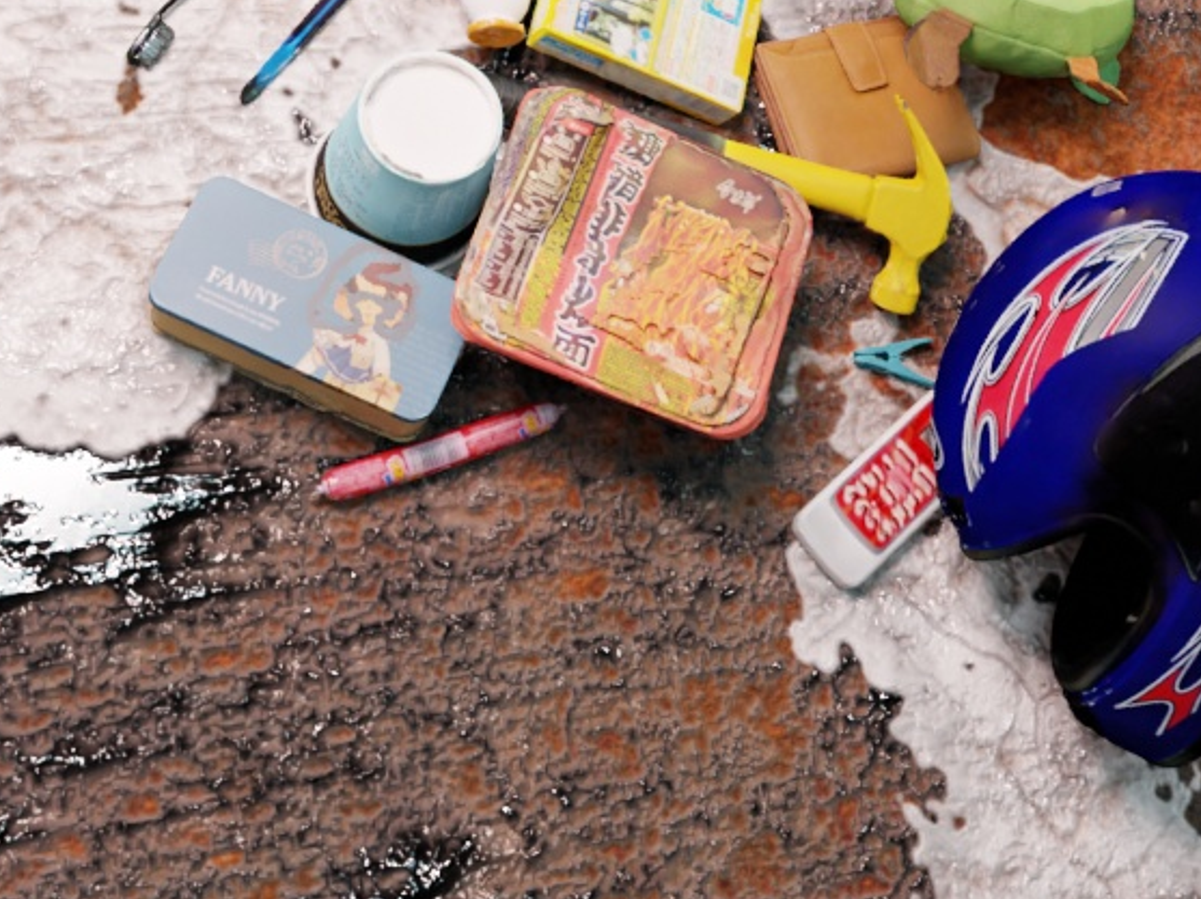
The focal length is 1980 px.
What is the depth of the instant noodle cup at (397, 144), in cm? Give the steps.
Edges: (461, 57), (376, 242)
True size ≈ 11.5 cm
Apparent size = √((461 - 376)² + (242 - 57)²) = 204 px
Depth = focal length × true size / apparent size = 1980 × 11.5 / 204 = 111.6 cm
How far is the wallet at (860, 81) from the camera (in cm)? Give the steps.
Edges: (760, 95), (962, 95)
True size ≈ 13.0 cm
Apparent size = 962 - 760 = 202 px
Depth = focal length × true size / apparent size = 1980 × 13.0 / 202 = 127.4 cm
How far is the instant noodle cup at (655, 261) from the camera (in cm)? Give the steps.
Edges: (486, 195), (789, 318)
True size ≈ 18.5 cm
Apparent size = √((789 - 486)² + (318 - 195)²) = 327 px
Depth = focal length × true size / apparent size = 1980 × 18.5 / 327 = 112.0 cm
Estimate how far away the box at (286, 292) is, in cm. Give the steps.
Edges: (168, 244), (451, 375)
True size ≈ 17.3 cm
Apparent size = √((451 - 168)² + (375 - 244)²) = 312 px
Depth = focal length × true size / apparent size = 1980 × 17.3 / 312 = 109.8 cm
